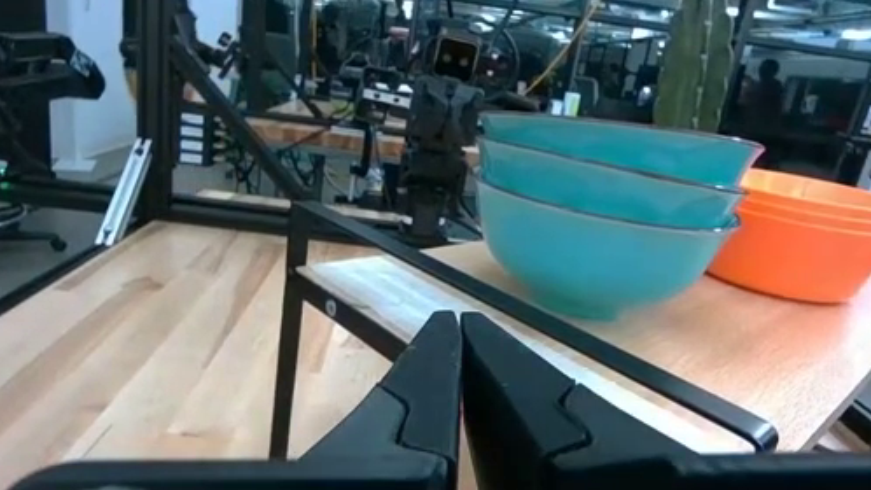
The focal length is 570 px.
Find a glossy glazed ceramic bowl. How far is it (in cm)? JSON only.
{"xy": [689, 154], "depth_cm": 19.9}
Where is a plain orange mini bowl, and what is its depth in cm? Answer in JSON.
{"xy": [798, 214], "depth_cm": 30.9}
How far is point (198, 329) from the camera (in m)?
0.500
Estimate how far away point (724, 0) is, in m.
0.566
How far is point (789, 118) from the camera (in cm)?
428.9
